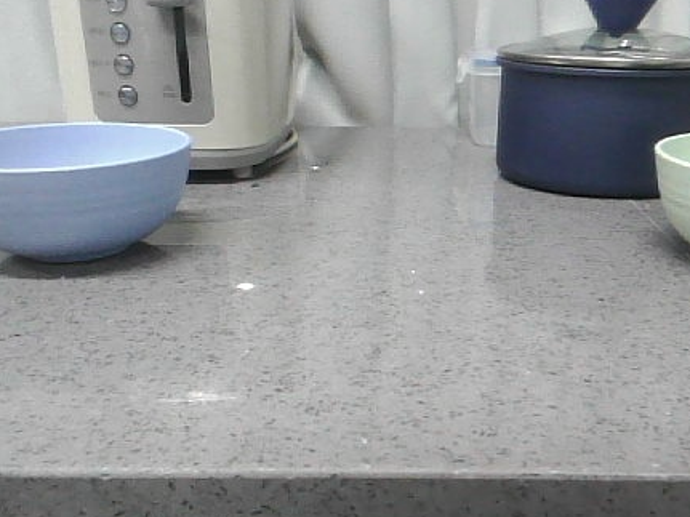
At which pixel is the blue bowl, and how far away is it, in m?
(52, 192), 0.371 m
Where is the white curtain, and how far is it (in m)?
(375, 44), 0.837 m
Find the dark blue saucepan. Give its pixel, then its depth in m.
(569, 132), 0.533 m
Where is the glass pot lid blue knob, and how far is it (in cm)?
(621, 7), 55.1 cm
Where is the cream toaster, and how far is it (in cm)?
(200, 53), 54.3 cm
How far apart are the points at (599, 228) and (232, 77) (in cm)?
27.9
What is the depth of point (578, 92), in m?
0.523
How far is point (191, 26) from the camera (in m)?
0.537
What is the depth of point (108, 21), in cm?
53.4
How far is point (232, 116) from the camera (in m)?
0.565
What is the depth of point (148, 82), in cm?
54.8
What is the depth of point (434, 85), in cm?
80.9
